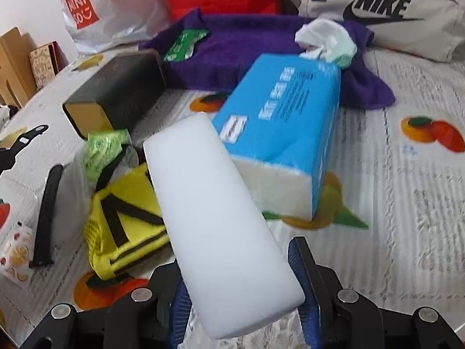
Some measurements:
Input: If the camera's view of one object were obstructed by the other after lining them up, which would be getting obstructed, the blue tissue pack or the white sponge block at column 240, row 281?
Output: the blue tissue pack
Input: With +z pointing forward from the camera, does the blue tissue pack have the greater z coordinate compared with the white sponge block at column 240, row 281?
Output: yes
